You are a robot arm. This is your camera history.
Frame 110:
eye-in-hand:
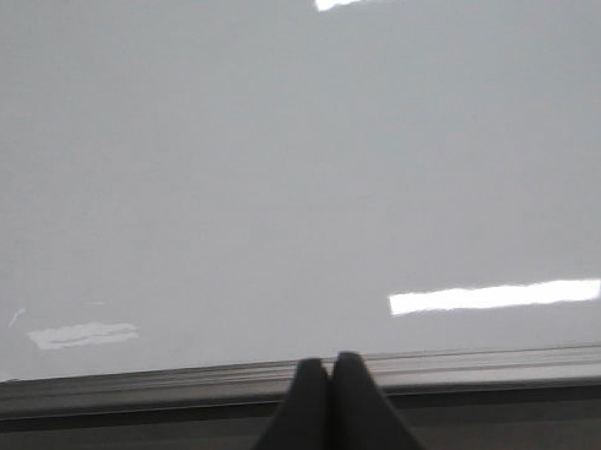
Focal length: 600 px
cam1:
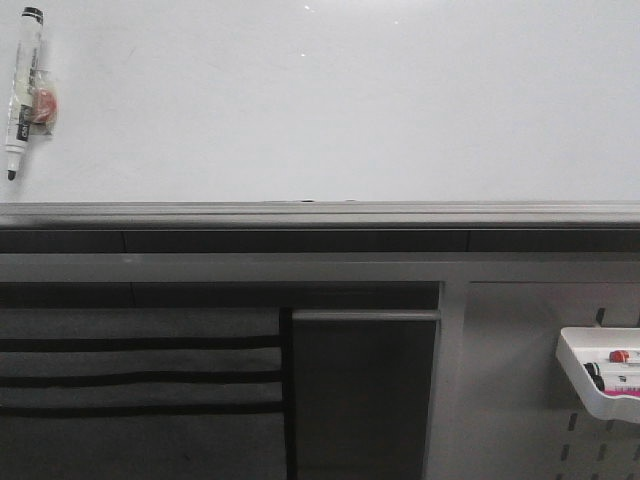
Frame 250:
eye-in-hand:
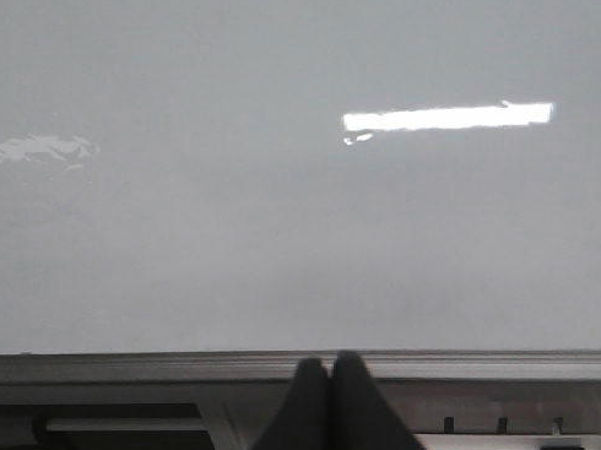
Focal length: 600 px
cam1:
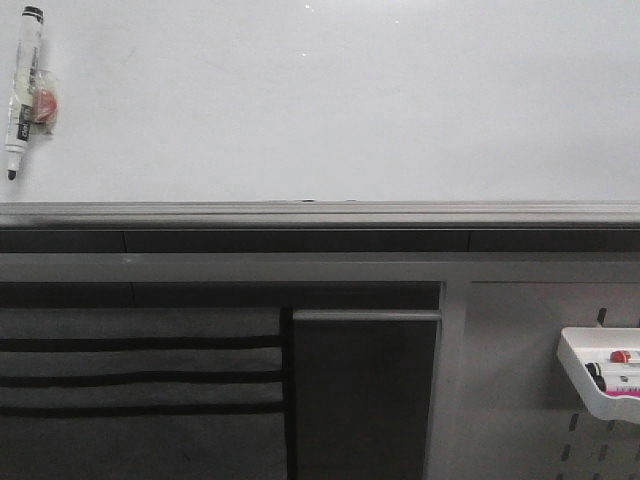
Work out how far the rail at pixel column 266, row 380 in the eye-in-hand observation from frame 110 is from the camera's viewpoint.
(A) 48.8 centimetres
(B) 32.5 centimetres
(B)

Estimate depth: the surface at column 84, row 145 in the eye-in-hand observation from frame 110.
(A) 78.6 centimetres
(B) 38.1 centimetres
(B)

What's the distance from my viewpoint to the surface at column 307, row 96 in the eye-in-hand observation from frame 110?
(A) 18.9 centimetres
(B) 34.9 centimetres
(B)

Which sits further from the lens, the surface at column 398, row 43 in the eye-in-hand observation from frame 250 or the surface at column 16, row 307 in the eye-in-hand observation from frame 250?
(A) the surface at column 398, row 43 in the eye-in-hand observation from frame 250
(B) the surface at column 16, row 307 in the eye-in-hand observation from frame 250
(B)

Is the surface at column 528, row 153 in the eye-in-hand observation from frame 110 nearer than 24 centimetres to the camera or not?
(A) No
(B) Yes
(A)

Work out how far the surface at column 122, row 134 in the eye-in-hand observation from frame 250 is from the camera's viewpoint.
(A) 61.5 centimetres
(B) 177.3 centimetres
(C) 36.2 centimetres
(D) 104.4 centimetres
(C)

